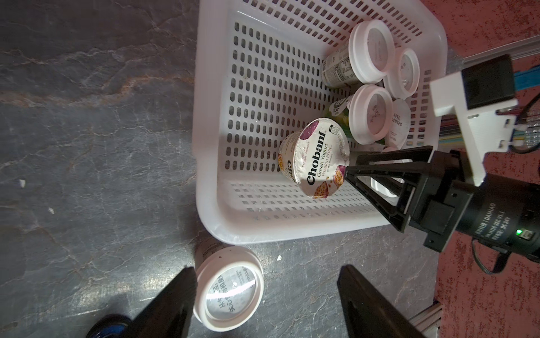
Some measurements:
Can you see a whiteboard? no
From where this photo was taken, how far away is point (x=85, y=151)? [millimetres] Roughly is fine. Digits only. 179
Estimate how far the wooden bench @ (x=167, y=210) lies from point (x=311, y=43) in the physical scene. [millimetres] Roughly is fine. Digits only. not in this picture
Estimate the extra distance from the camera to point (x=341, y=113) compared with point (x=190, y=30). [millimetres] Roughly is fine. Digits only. 48
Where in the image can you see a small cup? (x=230, y=289)
